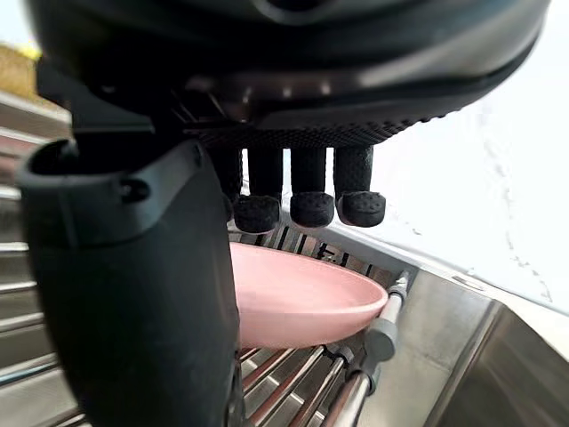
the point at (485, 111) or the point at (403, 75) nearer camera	the point at (403, 75)
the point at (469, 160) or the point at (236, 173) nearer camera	the point at (236, 173)
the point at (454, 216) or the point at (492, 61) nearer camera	the point at (492, 61)
